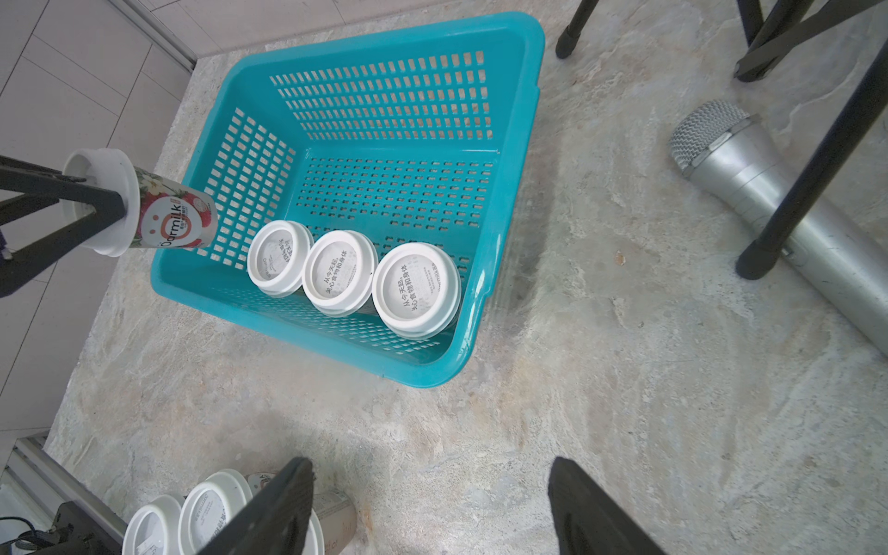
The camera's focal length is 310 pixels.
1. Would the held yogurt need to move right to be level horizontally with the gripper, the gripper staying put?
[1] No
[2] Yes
[2] Yes
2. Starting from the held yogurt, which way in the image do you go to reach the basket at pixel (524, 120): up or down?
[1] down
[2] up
[2] up
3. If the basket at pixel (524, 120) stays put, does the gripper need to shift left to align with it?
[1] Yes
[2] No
[2] No
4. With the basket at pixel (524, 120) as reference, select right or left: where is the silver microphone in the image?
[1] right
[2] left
[1] right
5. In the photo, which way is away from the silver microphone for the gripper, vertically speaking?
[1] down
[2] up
[1] down
